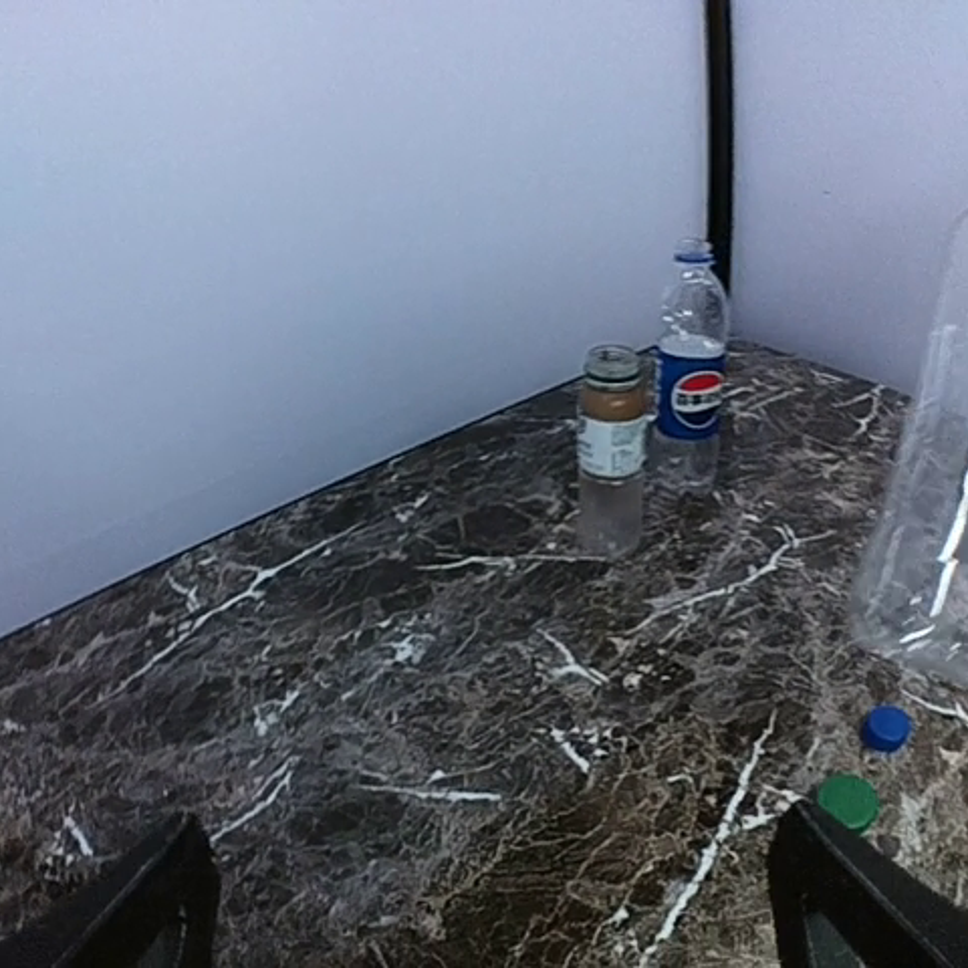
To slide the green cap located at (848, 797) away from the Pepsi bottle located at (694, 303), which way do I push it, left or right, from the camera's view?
right
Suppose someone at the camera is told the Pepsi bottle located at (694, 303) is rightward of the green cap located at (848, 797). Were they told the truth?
no
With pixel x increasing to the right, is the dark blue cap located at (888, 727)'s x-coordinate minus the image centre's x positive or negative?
positive
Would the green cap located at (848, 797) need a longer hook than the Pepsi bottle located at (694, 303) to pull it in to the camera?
no
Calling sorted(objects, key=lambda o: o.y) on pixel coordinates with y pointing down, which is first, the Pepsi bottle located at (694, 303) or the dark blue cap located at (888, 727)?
the Pepsi bottle
